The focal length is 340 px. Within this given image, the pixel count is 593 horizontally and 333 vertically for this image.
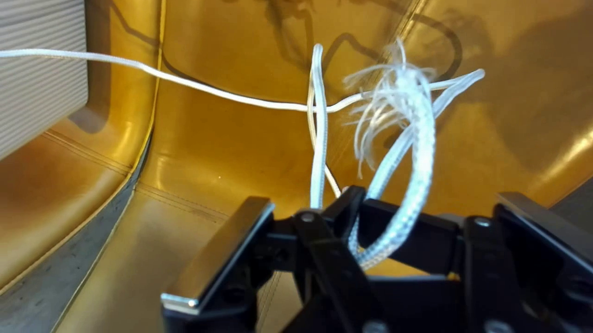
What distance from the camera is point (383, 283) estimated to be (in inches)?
3.74

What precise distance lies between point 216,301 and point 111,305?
1.084ft

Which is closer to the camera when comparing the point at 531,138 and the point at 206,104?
the point at 531,138

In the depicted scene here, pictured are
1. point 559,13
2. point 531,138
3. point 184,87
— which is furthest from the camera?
point 184,87

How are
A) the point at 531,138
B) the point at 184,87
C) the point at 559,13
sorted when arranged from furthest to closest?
the point at 184,87 → the point at 531,138 → the point at 559,13

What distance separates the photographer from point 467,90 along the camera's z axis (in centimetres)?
31.1

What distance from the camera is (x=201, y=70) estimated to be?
0.357 m

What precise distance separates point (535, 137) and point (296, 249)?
30.1 centimetres

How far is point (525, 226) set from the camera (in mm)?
116

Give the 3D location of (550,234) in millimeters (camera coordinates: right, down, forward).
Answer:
(81, 22, 108)

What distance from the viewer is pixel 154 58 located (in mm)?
361

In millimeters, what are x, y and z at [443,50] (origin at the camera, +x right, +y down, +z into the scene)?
(130, -102, 299)

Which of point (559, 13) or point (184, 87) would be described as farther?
point (184, 87)

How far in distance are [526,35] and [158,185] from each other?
0.418 metres

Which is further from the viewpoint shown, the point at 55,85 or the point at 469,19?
the point at 55,85

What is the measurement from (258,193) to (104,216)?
181 millimetres

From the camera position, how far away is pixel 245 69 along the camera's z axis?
0.347 metres

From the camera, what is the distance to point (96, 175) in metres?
0.403

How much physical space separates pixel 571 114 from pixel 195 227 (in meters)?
0.412

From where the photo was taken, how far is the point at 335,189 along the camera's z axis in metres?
0.396

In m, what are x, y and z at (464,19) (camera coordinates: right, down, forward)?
(0.141, -0.123, 0.284)

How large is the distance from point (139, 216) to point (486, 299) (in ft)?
1.346

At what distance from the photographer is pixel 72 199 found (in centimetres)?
38.1
